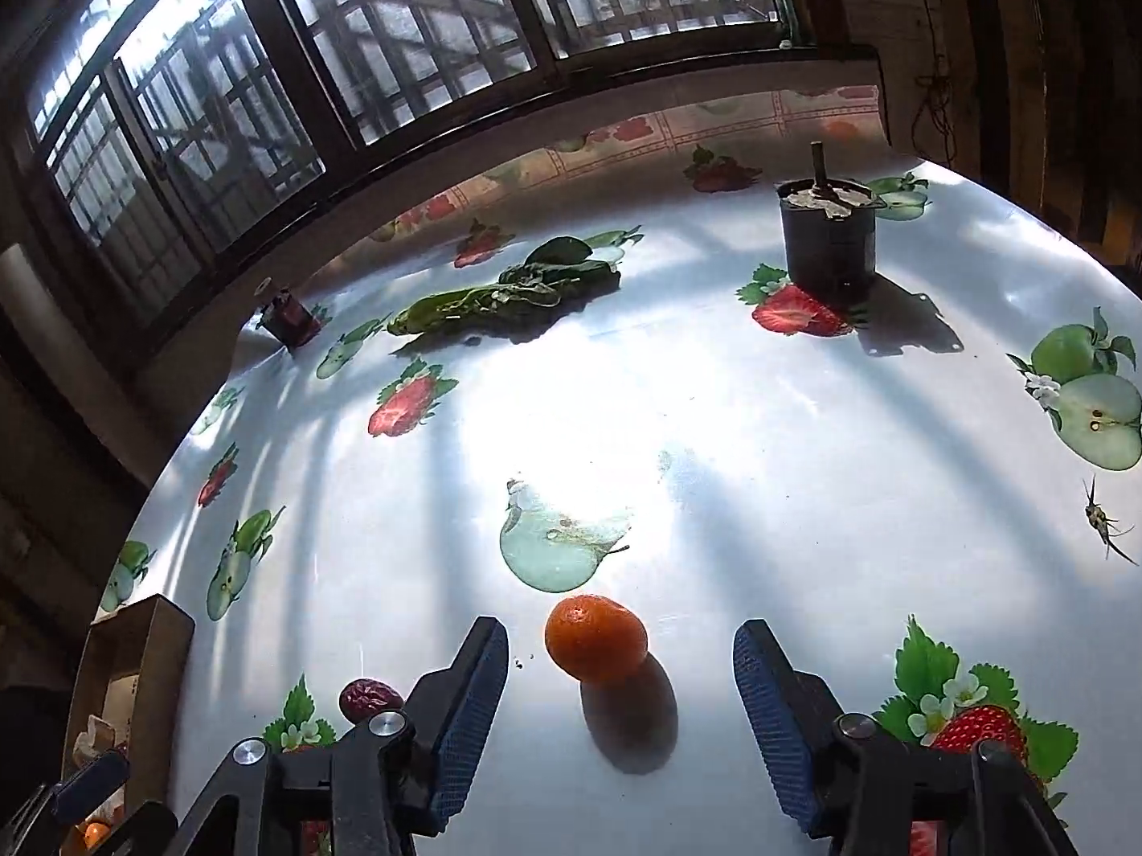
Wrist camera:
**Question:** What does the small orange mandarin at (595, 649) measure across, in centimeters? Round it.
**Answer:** 3

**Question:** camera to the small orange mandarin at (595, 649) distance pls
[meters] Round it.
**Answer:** 0.14

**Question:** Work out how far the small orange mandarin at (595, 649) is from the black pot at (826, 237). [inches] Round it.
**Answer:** 10

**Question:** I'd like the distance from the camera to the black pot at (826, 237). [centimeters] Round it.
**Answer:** 23

